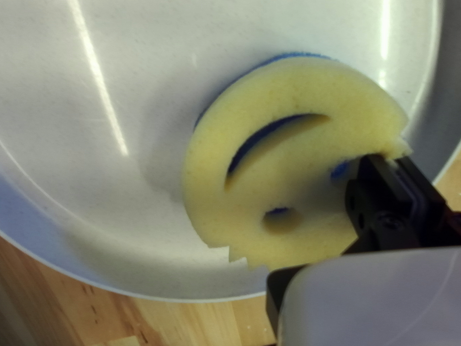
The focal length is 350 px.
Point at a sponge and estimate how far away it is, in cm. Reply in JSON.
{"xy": [282, 183], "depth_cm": 15.5}
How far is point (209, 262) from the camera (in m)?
0.215
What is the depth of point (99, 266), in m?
0.192
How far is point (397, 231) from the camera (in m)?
0.106
